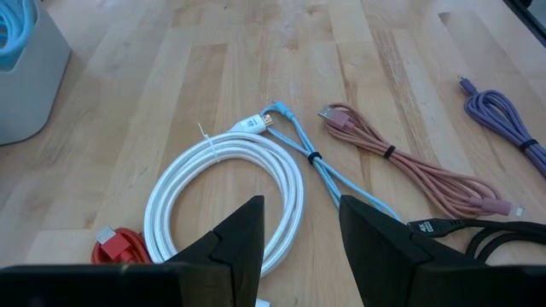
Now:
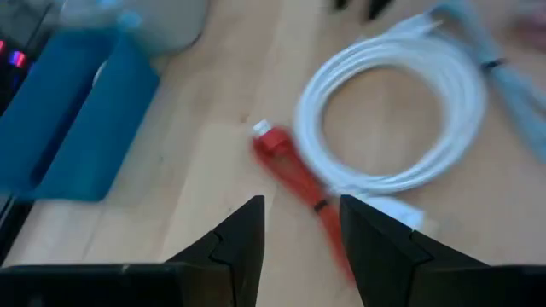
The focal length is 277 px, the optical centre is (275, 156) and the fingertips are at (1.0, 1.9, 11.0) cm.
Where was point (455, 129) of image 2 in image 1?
[288, 214]
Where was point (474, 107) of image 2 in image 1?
[302, 193]
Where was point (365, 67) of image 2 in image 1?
[214, 161]
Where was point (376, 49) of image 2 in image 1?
[222, 144]
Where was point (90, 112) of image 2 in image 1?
out of view
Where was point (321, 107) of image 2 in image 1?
[172, 203]
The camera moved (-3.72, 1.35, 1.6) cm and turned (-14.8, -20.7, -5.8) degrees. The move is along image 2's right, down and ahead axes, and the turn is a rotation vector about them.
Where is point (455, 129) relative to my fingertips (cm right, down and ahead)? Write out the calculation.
Same point in image 1: (288, 214)
Lens distortion: small
Without the rotation = (288, 214) rotated by (14.8, 20.7, 5.8) degrees = (391, 149)
Parallax in x = 391 - 455 = -64 px
Pixels from centre = 391 - 275 = 116 px
Depth = (focal length × move right - pixels from centre × move ahead) / parallax = (277 × (-3.72) - 116 × 1.6) / (-64) = (-1030.44 - 185.6) / (-64) = -1216.04 / (-64) = 19.0 cm
Right of the camera ≈ 12.5 cm
Down from the camera ≈ -1.9 cm
Offset = (right, down, depth) - fingertips = (12.5, -1.9, 19.0) - (1.0, 1.9, 11.0) = (11.5, -3.8, 8.0) cm
Would closing now pinch that exact spot? no
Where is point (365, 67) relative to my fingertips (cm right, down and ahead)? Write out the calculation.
Same point in image 1: (214, 161)
Lens distortion: small
Without the rotation = (214, 161) rotated by (14.8, 20.7, 5.8) degrees = (319, 87)
Parallax in x = 319 - 365 = -46 px
Pixels from centre = 319 - 275 = 44 px
Depth = (focal length × move right - pixels from centre × move ahead) / parallax = (277 × (-3.72) - 44 × 1.6) / (-46) = (-1030.44 - 70.4) / (-46) = -1100.84 / (-46) = 23.9 cm
Right of the camera = (x - centre x) × depth / focal length = (365 - 275) × 23.9 / 277 = 7.8 cm
Down from the camera = (y - centre y) × depth / focal length = (67 - 156) × 23.9 / 277 = -7.7 cm
Offset = (right, down, depth) - fingertips = (7.8, -7.7, 23.9) - (1.0, 1.9, 11.0) = (6.8, -9.6, 12.9) cm
Would closing now pinch that exact spot? no
